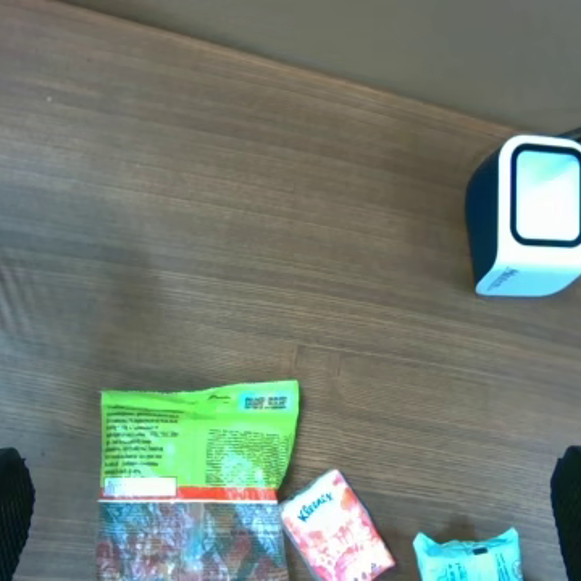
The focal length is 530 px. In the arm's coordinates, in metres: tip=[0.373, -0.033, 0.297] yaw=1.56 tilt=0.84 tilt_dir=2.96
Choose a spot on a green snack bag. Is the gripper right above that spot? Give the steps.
Green snack bag: pixel (199, 444)
Where the gripper would land: (212, 489)
Offset right in the image ≈ -0.010 m
Offset up in the image ≈ 0.030 m
Image right, in the arm's axes = (cos(yaw), sin(yaw)) = (cos(1.56), sin(1.56)) = (0.011, 1.000)
Image up, in the arm's axes = (-sin(yaw), cos(yaw)) = (-1.000, 0.011)
Move = offset right · image right + offset up · image up = -0.010 · (0.011, 1.000) + 0.030 · (-1.000, 0.011) = (-0.030, -0.010) m
Target = tip + move = (0.373, -0.033) + (-0.030, -0.010) = (0.343, -0.043) m
Length of the move = √((-0.030)² + (-0.010)²) = 0.032 m
Lined up (within 0.02 m)? 0.032 ≥ 0.02, so no
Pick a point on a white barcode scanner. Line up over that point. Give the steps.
White barcode scanner: pixel (528, 191)
Where the gripper would land: (212, 489)
Offset right in the image ≈ 0.241 m
Offset up in the image ≈ 0.231 m
Image right, in the arm's axes = (cos(yaw), sin(yaw)) = (cos(1.56), sin(1.56)) = (0.011, 1.000)
Image up, in the arm's axes = (-sin(yaw), cos(yaw)) = (-1.000, 0.011)
Move = offset right · image right + offset up · image up = 0.241 · (0.011, 1.000) + 0.231 · (-1.000, 0.011) = (-0.228, 0.244) m
Target = tip + move = (0.373, -0.033) + (-0.228, 0.244) = (0.145, 0.211) m
Length of the move = √((-0.228)² + 0.244²) = 0.334 m
Lined up before the move (within 0.02 m)? 0.334 ≥ 0.02, so no
